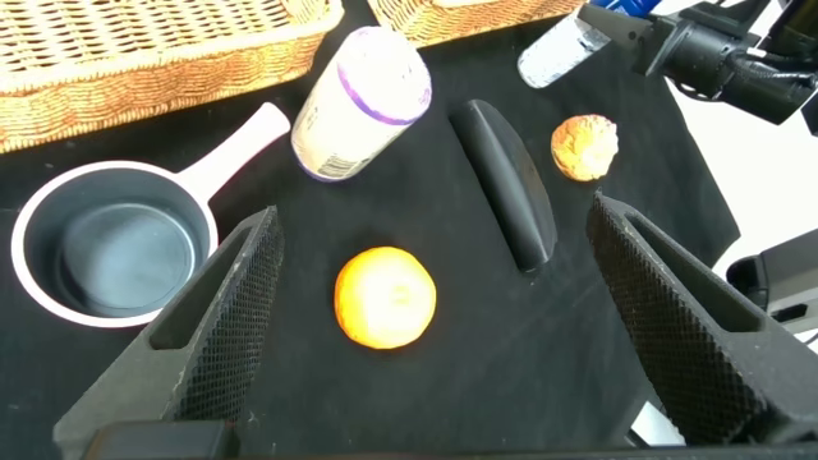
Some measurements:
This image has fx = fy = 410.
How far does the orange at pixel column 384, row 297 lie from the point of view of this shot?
28.4 cm
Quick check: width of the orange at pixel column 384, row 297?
7.4 cm
